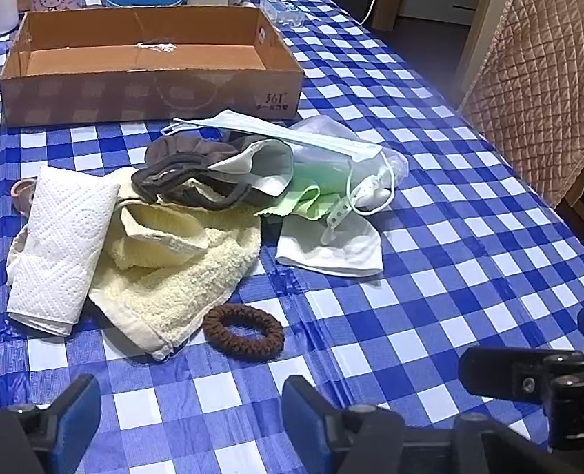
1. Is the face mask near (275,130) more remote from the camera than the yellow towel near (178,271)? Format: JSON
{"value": true}
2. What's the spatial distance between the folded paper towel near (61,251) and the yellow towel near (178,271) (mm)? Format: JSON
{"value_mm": 86}
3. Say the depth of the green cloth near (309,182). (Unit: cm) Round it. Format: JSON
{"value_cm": 45}
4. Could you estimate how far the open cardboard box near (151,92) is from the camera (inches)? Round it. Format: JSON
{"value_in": 21}
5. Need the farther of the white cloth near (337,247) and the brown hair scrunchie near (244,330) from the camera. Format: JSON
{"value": "white cloth"}
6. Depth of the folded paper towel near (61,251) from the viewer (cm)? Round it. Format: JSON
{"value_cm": 34}
